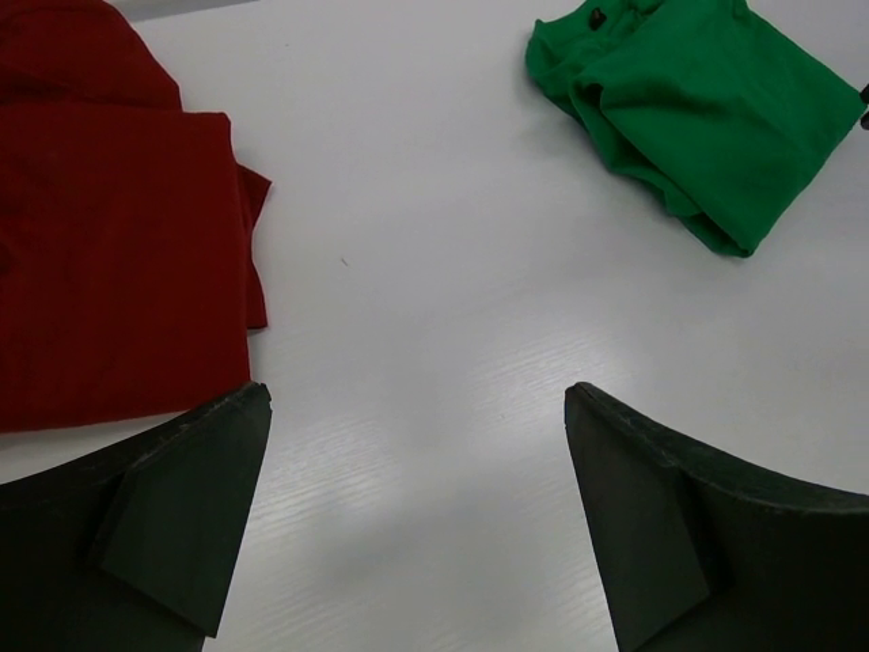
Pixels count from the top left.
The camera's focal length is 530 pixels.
From the wrist camera view, how far is the green t-shirt at x=693, y=109 from the fingertips (cm)? Return JSON. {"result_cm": 35.7}
Exercise: find the lateral displacement from the fingertips to the red t-shirt at x=109, y=231. Answer in cm. Return JSON. Count right as positive. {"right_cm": -17.4}
tcp to the red t-shirt at x=109, y=231 along the approach axis, how far
Answer in cm. Return JSON. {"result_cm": 14.5}
